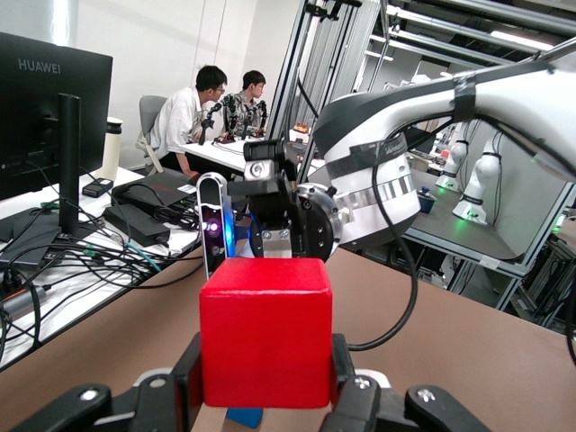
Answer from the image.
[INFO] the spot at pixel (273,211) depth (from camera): 13.8 in
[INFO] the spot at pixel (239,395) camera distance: 5.2 in
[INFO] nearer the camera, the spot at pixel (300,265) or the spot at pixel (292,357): the spot at pixel (292,357)
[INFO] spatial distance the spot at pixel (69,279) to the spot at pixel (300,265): 28.2 in
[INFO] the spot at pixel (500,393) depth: 30.0 in
